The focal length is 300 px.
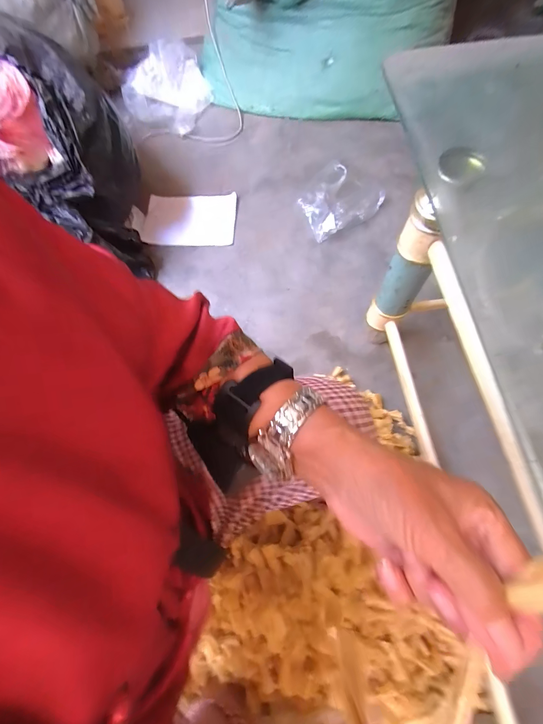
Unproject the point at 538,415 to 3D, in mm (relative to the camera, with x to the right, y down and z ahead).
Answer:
(228, 45, 260)

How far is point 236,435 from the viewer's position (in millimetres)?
251

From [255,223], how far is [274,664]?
1.016 meters

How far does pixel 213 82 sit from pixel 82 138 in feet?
2.624

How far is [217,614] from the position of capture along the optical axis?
0.475 metres

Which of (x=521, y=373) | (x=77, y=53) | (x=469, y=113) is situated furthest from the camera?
(x=77, y=53)

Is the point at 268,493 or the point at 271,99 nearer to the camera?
the point at 268,493

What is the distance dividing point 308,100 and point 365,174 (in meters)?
0.346

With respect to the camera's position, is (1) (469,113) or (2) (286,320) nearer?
(1) (469,113)

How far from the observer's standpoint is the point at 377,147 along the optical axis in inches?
41.10

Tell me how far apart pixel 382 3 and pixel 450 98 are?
880 millimetres

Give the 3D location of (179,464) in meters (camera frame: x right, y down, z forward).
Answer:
(-0.096, 0.108, 0.319)

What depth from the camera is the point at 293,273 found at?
2.837 feet

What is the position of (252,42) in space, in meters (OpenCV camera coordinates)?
(-0.068, -1.129, 1.077)

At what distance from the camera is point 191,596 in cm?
29.8

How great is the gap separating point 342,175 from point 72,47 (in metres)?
0.991

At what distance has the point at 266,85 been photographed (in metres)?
1.099

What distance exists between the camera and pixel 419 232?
45.5 cm

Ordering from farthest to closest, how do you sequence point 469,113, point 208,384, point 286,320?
point 286,320
point 469,113
point 208,384

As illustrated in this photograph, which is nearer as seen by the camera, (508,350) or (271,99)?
(508,350)

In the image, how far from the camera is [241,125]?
1.119 meters

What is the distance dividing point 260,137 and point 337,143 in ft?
0.911

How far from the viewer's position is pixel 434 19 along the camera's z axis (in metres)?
0.940
